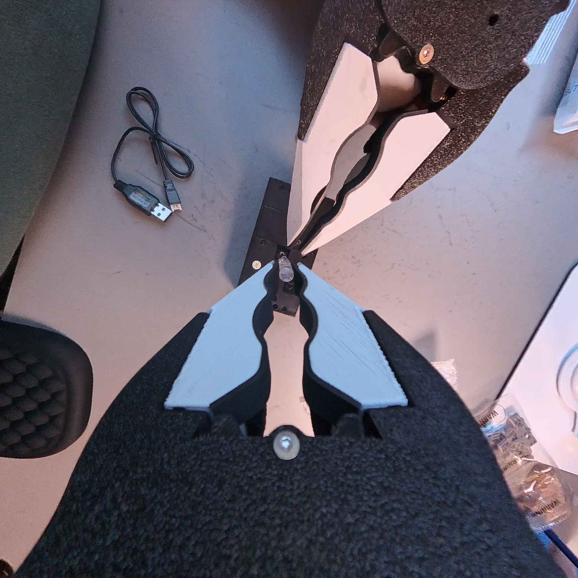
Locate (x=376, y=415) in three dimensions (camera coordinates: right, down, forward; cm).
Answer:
(2.2, 3.2, 6.1)

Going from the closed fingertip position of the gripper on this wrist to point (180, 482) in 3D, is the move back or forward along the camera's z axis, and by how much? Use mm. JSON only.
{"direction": "back", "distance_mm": 107}

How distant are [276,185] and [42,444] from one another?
0.32 m

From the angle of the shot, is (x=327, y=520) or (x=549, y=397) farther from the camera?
(x=549, y=397)

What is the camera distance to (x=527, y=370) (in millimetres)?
257

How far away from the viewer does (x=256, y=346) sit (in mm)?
80

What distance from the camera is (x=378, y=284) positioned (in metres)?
0.24

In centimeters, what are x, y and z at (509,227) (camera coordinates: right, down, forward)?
(21.3, -6.0, 23.4)

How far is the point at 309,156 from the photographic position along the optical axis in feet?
0.42

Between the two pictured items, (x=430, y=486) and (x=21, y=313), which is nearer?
(x=430, y=486)

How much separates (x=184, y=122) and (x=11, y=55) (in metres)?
0.10

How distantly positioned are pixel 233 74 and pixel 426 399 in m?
0.26

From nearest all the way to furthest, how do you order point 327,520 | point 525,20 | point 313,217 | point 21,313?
1. point 327,520
2. point 525,20
3. point 313,217
4. point 21,313

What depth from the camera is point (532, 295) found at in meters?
0.25

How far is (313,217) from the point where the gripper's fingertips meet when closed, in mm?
68

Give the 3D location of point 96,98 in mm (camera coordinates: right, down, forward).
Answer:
(-157, -156, 198)

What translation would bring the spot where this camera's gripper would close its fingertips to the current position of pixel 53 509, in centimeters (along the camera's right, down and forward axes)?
(-25.0, 24.9, 10.5)

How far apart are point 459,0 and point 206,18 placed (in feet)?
0.64

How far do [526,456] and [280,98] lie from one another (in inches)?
17.12

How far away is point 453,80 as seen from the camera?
106 mm

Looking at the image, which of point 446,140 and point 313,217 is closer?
point 446,140

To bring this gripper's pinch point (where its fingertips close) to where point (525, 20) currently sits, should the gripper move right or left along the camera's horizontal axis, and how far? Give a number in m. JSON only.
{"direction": "right", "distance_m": 0.093}

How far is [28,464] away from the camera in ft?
0.81

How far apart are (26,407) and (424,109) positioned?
1.219 ft

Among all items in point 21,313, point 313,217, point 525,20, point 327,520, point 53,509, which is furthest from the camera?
point 53,509

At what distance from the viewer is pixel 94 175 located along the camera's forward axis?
20.8 cm

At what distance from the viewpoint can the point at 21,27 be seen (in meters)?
0.15
